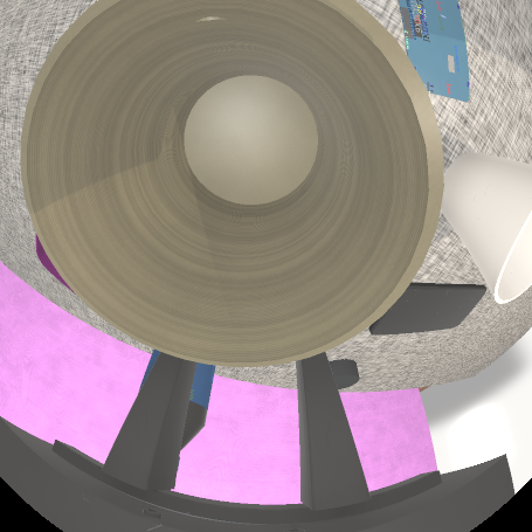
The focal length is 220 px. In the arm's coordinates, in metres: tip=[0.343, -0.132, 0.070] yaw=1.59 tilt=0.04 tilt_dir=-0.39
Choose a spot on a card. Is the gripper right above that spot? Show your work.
Card: pixel (425, 49)
Spot straight below the gripper: (254, 265)
Offset right in the picture ≈ 0.102 m
Offset up in the picture ≈ 0.143 m
Picture right, in the arm's axes = (cos(yaw), sin(yaw)) = (cos(1.59), sin(1.59)) = (-0.019, 1.000)
Picture up, in the arm's axes = (-sin(yaw), cos(yaw)) = (-1.000, -0.019)
Move = offset right × picture right + offset up × picture up = 0.102 × (-0.019, 1.000) + 0.143 × (-1.000, -0.019) = (-0.145, 0.099) m
Target = tip + move = (0.343, -0.132) + (-0.145, 0.099) = (0.198, -0.033) m
Length of the move = √((-0.145)² + 0.099²) = 0.176 m
Lined up (within 0.02 m)? 0.176 ≥ 0.02, so no
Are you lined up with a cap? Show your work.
Cap: pixel (344, 372)
Spot straight below the gripper: (254, 265)
Offset right in the picture ≈ 0.106 m
Offset up in the picture ≈ -0.178 m
Picture right, in the arm's axes = (cos(yaw), sin(yaw)) = (cos(1.59), sin(1.59)) = (-0.019, 1.000)
Picture up, in the arm's axes = (-sin(yaw), cos(yaw)) = (-1.000, -0.019)
Move = offset right × picture right + offset up × picture up = 0.106 × (-0.019, 1.000) + (-0.178) × (-1.000, -0.019) = (0.176, 0.109) m
Target = tip + move = (0.343, -0.132) + (0.176, 0.109) = (0.519, -0.023) m
Length of the move = √(0.176² + 0.109²) = 0.207 m
Lined up (within 0.02 m)? 0.207 ≥ 0.02, so no
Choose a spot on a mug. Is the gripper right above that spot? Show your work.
Mug: pixel (233, 161)
Spot straight below the gripper: (254, 265)
Offset right in the picture ≈ -0.012 m
Offset up in the picture ≈ 0.060 m
Picture right, in the arm's axes = (cos(yaw), sin(yaw)) = (cos(1.59), sin(1.59)) = (-0.019, 1.000)
Picture up, in the arm's axes = (-sin(yaw), cos(yaw)) = (-1.000, -0.019)
Move = offset right × picture right + offset up × picture up = -0.012 × (-0.019, 1.000) + 0.060 × (-1.000, -0.019) = (-0.060, -0.013) m
Target = tip + move = (0.343, -0.132) + (-0.060, -0.013) = (0.283, -0.145) m
Length of the move = √((-0.060)² + (-0.013)²) = 0.061 m
Lined up (within 0.02 m)? 0.061 ≥ 0.02, so no
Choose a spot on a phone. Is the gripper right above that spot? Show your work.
Phone: pixel (429, 308)
Spot straight below the gripper: (254, 265)
Offset right in the picture ≈ 0.178 m
Offset up in the picture ≈ -0.070 m
Picture right, in the arm's axes = (cos(yaw), sin(yaw)) = (cos(1.59), sin(1.59)) = (-0.019, 1.000)
Picture up, in the arm's axes = (-sin(yaw), cos(yaw)) = (-1.000, -0.019)
Move = offset right × picture right + offset up × picture up = 0.178 × (-0.019, 1.000) + (-0.070) × (-1.000, -0.019) = (0.067, 0.179) m
Target = tip + move = (0.343, -0.132) + (0.067, 0.179) = (0.410, 0.047) m
Length of the move = √(0.067² + 0.179²) = 0.191 m
Lined up (within 0.02 m)? 0.191 ≥ 0.02, so no
